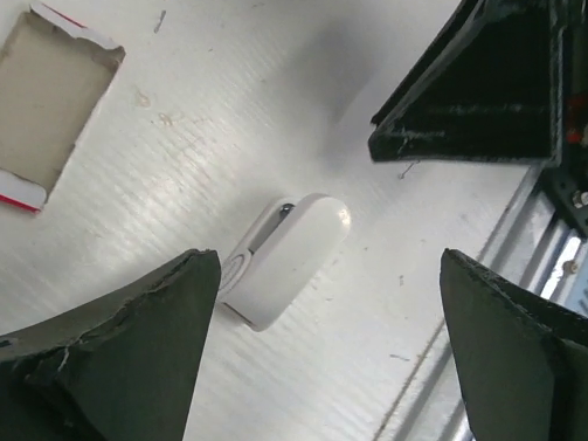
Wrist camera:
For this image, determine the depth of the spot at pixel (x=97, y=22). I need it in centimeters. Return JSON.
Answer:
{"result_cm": 20.0}
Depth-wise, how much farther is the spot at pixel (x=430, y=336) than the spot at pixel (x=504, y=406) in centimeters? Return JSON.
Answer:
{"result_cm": 17.7}
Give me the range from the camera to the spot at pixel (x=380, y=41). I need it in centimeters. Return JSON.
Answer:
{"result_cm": 27.2}
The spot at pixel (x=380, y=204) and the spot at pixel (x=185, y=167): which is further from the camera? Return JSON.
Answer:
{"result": "spot at pixel (x=380, y=204)"}
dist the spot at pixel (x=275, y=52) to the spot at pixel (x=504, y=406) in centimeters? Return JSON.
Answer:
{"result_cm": 20.1}
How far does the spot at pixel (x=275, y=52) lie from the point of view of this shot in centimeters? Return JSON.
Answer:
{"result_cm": 23.9}
